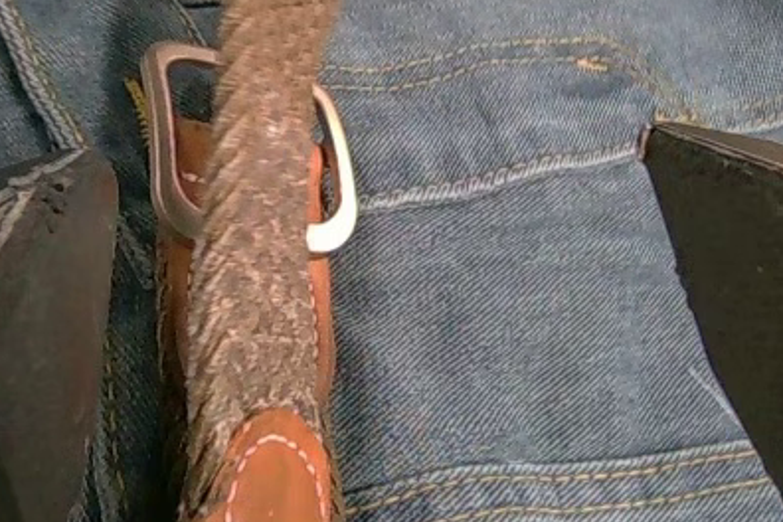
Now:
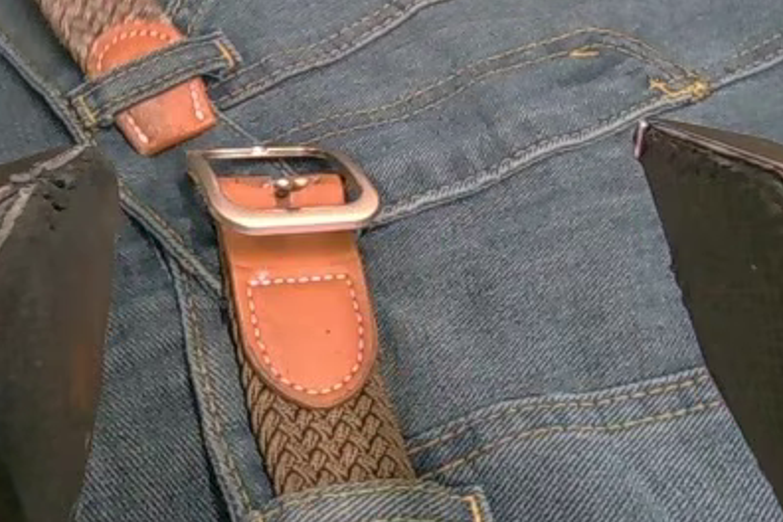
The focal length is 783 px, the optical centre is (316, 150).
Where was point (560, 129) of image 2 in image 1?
[564, 147]
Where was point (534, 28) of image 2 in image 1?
[545, 22]
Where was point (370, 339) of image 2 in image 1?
[324, 366]
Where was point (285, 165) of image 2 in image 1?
hidden
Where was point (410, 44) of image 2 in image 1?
[409, 2]
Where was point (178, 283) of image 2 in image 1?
hidden
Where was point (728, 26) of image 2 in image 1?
[735, 75]
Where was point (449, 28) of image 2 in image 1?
out of view
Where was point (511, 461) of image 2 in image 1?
out of view
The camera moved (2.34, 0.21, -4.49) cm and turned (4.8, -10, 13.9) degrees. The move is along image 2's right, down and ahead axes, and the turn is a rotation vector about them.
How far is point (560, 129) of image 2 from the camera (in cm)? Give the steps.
In image 1: (564, 147)
Lens distortion: small
Corrected for the turn = (564, 147) rotated by (-4.8, 10, -13.9) degrees = (723, 133)
Shift in x = 723 - 560 = 163 px
Pixels from centre = 723 - 316 = 407 px
Depth = (focal length * move right - pixels from centre * move ahead) / shift = (783 * 2.34 - 407 * (-4.49)) / 163 = (1832.22 - (-1827.43)) / 163 = 3659.65 / 163 = 22.5 cm
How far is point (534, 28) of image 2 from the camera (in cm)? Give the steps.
In image 1: (545, 22)
Lens distortion: small
Corrected for the turn = (545, 22) rotated by (-4.8, 10, -13.9) degrees = (665, 11)
Shift in x = 665 - 534 = 131 px
Pixels from centre = 665 - 316 = 349 px
Depth = (focal length * move right - pixels from centre * move ahead) / shift = (783 * 2.34 - 349 * (-4.49)) / 131 = (1832.22 - (-1567.01)) / 131 = 3399.23 / 131 = 25.9 cm
